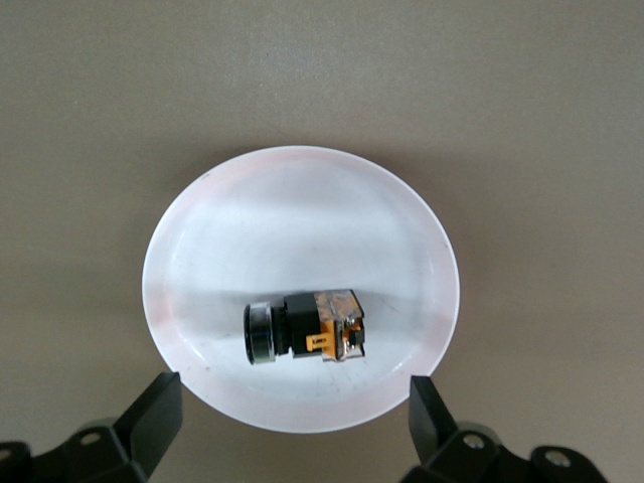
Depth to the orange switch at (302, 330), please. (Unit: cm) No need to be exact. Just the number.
21
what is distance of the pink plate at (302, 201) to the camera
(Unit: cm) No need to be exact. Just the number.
23
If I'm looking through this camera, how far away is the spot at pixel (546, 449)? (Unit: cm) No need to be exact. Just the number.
10
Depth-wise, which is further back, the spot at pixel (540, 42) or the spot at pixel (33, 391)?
spot at pixel (33, 391)
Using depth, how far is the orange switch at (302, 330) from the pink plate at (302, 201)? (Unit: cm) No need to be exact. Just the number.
7
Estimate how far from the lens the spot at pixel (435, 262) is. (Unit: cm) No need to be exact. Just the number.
23
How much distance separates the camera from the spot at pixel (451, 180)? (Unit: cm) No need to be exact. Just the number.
23
